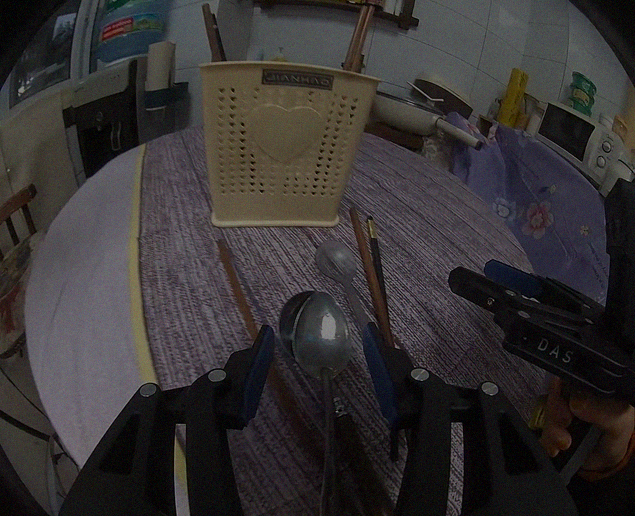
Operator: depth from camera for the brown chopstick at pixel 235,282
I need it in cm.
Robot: 18.1
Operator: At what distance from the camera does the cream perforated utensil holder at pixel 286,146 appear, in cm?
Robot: 17.9
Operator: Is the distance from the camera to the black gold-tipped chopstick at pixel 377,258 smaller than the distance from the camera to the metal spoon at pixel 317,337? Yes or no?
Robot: no
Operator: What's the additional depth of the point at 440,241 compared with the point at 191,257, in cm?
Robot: 8.0
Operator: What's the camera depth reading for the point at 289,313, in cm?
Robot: 14.9
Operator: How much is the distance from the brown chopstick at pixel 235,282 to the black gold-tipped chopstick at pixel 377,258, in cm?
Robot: 12.7
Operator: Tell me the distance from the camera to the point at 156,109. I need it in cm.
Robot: 51.3
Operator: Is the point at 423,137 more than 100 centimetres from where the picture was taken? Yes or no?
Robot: no
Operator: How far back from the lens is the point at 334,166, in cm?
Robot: 20.2
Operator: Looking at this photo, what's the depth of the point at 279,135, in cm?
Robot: 17.0
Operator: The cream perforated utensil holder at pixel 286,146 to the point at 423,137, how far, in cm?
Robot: 78.6
